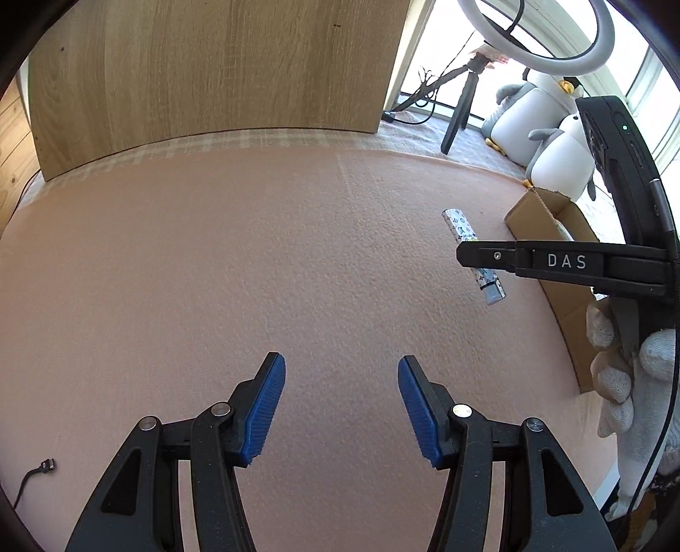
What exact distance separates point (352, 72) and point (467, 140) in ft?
1.025

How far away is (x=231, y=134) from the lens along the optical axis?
28.5 cm

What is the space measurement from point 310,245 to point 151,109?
0.298 metres

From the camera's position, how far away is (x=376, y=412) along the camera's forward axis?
0.168 meters

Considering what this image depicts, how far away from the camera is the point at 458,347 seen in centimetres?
20.5

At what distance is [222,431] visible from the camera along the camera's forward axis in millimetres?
67

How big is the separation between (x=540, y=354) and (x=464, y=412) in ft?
0.775

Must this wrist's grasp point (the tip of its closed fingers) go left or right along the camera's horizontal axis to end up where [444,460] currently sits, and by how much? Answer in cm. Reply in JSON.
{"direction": "right", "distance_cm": 3.1}

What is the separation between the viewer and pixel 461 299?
23.0cm

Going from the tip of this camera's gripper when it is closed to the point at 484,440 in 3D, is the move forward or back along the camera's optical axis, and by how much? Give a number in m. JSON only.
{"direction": "back", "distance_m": 0.072}

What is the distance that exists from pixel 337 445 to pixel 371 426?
27mm

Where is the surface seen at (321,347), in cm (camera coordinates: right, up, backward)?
(-1.4, -4.2, -18.3)

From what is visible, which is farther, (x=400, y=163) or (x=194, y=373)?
(x=400, y=163)

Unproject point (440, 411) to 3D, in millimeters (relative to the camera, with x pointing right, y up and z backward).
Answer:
(33, -41, -76)

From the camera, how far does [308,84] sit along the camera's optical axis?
26.4 centimetres

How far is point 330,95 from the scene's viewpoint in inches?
11.21

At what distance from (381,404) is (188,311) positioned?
0.513 feet

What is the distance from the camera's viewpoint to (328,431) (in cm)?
15.6

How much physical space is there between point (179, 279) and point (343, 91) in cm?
30.8

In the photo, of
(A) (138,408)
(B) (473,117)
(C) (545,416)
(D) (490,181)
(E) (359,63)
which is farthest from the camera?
(B) (473,117)

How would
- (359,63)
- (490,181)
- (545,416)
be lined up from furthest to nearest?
(490,181), (359,63), (545,416)

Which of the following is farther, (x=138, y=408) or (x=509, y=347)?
(x=509, y=347)

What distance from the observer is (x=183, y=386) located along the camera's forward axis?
14.8 cm

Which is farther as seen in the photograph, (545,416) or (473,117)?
(473,117)

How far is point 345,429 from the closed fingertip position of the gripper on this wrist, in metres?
0.067

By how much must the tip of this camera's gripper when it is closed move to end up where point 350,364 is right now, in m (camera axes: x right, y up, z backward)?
(0.007, -0.020, -0.051)

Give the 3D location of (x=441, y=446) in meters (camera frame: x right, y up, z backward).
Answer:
(0.030, -0.047, -0.063)
